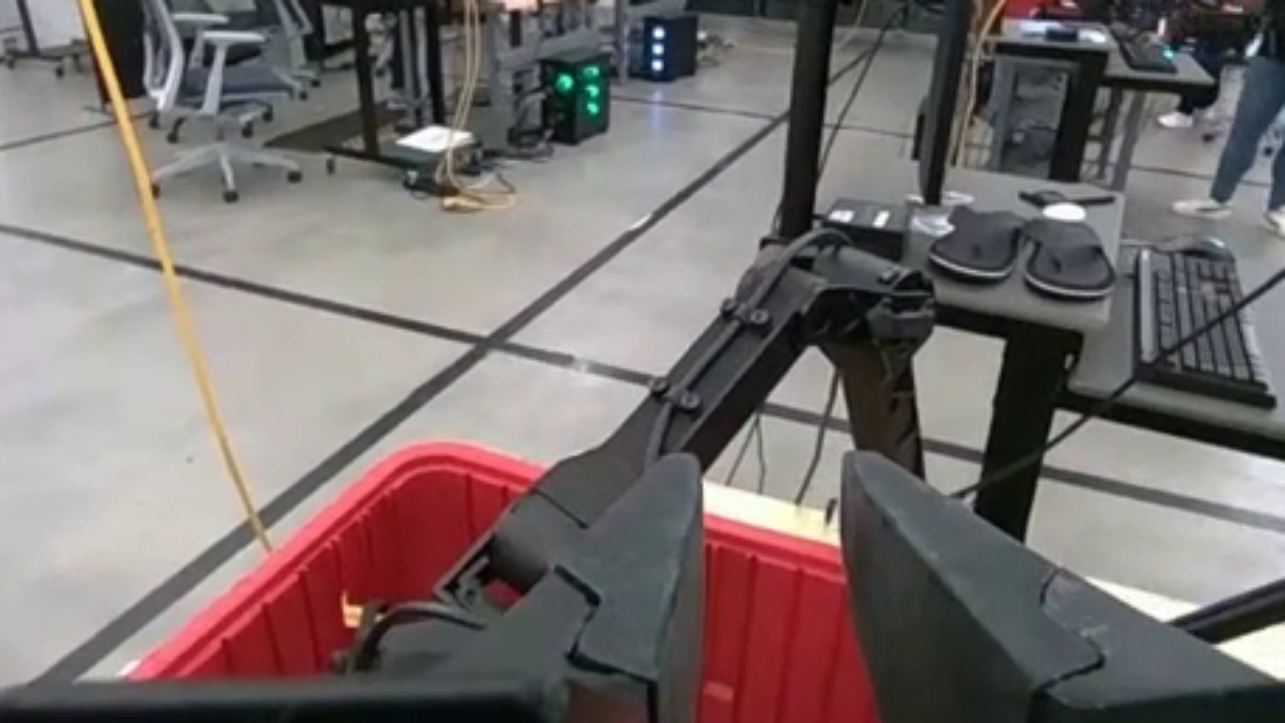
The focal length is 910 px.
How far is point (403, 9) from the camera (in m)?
4.656
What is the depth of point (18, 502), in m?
2.280
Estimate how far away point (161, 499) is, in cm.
231.7
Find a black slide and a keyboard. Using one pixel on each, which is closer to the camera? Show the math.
Black slide: pixel (977, 248), depth ≈ 126.4 cm
Keyboard: pixel (1190, 288), depth ≈ 141.5 cm
Compare the depths: 126.4 < 141.5
Closer to the camera: black slide
